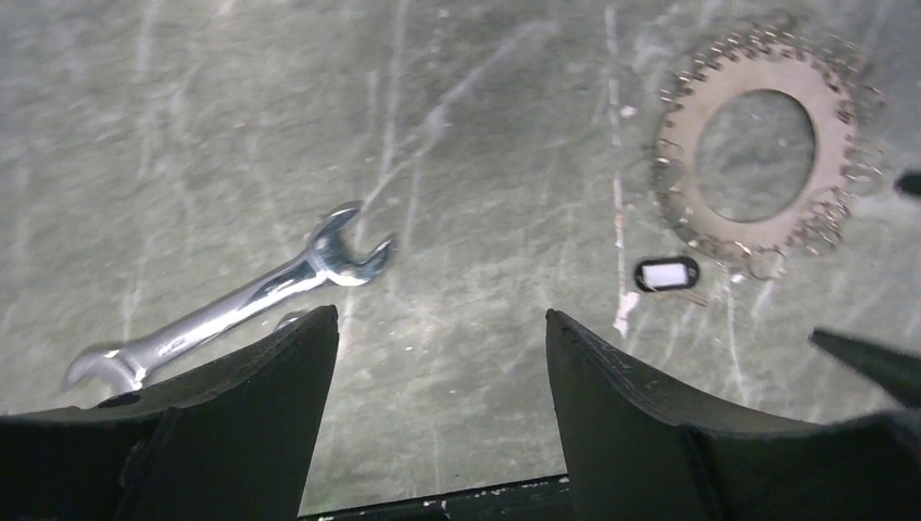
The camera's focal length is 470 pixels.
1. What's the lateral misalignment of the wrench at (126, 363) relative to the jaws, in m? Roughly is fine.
0.21 m to the left
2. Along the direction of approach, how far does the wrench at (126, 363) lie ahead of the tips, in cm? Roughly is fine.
6 cm
